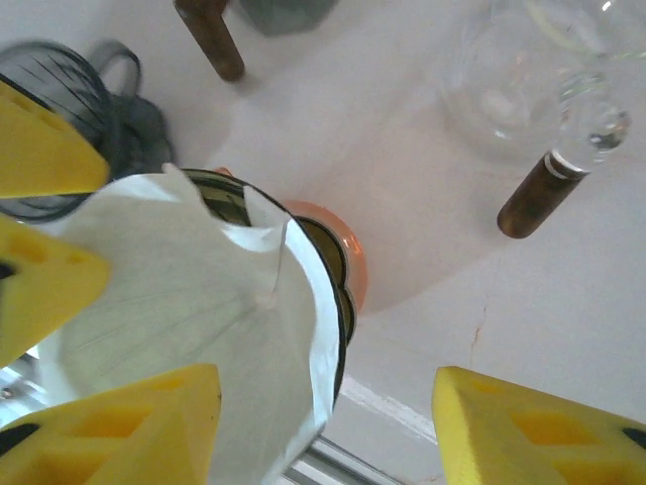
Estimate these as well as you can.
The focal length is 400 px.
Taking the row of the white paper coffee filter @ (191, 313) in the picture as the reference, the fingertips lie below it.
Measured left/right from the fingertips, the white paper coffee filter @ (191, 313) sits 5.5cm left.
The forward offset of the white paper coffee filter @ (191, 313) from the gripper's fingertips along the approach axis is 6.3cm.
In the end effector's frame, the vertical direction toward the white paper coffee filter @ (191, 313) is down.
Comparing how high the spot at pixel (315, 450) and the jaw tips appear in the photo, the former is lower.
